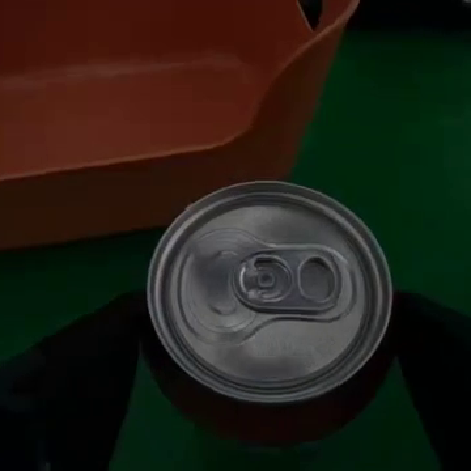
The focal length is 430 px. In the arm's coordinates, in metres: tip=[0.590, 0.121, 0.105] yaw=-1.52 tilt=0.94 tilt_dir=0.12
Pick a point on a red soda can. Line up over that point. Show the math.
Red soda can: at (268, 288)
Spot straight below the gripper: (256, 310)
Error right in the picture ≈ 0.003 m
Error up in the picture ≈ 0.000 m
Picture right, in the arm's axes = (cos(yaw), sin(yaw)) = (cos(-1.52), sin(-1.52)) = (0.051, -0.999)
Picture up, in the arm's axes = (-sin(yaw), cos(yaw)) = (0.999, 0.051)
Move = error right × picture right + error up × picture up = 0.003 × (0.051, -0.999) + 0.000 × (0.999, 0.051) = (0.000, -0.003) m
New position = tip + move = (0.590, 0.121) + (0.000, -0.003) = (0.590, 0.118) m
Distance to move = √(0.000² + (-0.003)²) = 0.003 m
Lined up to begin with (within 0.02 m)? 0.003 < 0.02, so yes
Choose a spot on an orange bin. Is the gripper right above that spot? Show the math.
Orange bin: at (56, 118)
Spot straight below the gripper: (256, 310)
Error right in the picture ≈ -0.125 m
Error up in the picture ≈ 0.181 m
Picture right, in the arm's axes = (cos(yaw), sin(yaw)) = (cos(-1.52), sin(-1.52)) = (0.051, -0.999)
Picture up, in the arm's axes = (-sin(yaw), cos(yaw)) = (0.999, 0.051)
Move = error right × picture right + error up × picture up = -0.125 × (0.051, -0.999) + 0.181 × (0.999, 0.051) = (0.174, 0.134) m
New position = tip + move = (0.590, 0.121) + (0.174, 0.134) = (0.764, 0.255) m
Distance to move = √(0.174² + 0.134²) = 0.220 m
Lined up (within 0.02 m)? 0.220 ≥ 0.02, so no
